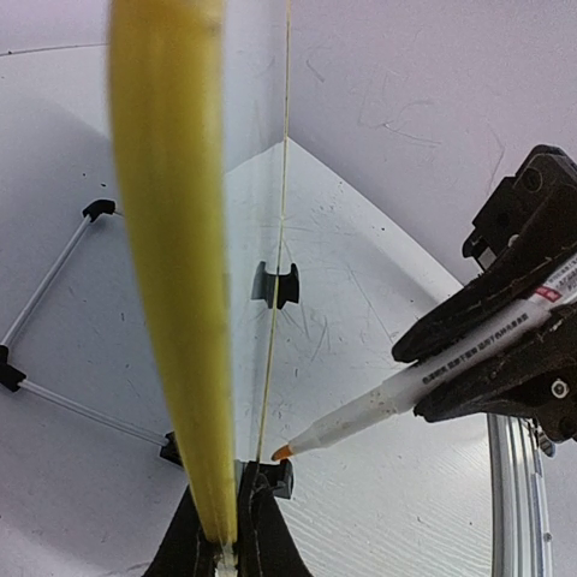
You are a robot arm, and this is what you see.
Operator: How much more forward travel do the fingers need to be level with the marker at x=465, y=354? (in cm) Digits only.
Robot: 0.8
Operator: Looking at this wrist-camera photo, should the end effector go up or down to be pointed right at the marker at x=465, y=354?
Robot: up
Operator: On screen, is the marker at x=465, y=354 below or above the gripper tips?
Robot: above
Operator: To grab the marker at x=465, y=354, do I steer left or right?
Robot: right
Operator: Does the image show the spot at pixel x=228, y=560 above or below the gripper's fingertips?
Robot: below
